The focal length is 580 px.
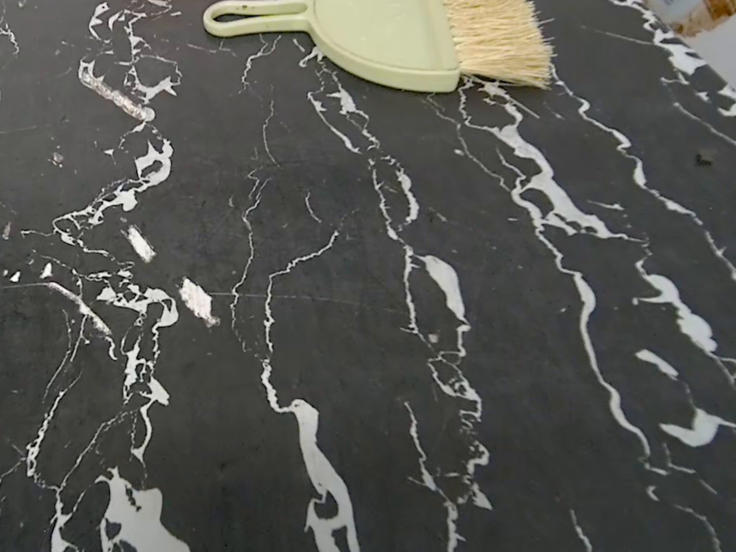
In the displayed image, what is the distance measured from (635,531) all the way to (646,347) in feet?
0.19

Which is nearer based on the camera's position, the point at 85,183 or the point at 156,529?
the point at 156,529

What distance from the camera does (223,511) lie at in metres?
0.16

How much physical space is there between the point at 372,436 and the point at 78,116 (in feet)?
0.62

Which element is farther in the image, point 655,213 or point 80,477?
point 655,213

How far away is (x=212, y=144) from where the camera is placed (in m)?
0.24

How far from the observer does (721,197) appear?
25.7 cm

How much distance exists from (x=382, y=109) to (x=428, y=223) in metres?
0.07

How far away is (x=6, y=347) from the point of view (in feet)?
0.57

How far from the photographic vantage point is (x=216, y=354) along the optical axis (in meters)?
0.19

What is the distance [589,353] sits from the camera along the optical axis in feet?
0.68

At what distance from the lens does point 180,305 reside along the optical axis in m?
0.19

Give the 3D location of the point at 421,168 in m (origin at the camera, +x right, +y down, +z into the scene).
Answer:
(0.018, -0.040, 0.249)

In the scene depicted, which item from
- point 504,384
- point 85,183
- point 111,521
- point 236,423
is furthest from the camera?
point 85,183

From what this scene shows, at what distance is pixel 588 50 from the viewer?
309 mm

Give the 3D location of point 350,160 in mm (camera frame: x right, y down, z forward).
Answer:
(-10, -44, 248)

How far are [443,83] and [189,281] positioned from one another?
0.15m

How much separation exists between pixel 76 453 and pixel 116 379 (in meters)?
0.03

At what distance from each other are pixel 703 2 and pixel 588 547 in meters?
0.31

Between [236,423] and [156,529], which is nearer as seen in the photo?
[156,529]

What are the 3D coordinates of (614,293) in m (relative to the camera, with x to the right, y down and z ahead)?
(0.077, 0.006, 0.223)

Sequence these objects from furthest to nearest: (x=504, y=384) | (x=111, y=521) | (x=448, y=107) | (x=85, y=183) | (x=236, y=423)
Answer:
(x=448, y=107) > (x=85, y=183) > (x=504, y=384) > (x=236, y=423) > (x=111, y=521)

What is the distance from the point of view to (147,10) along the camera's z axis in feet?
1.00
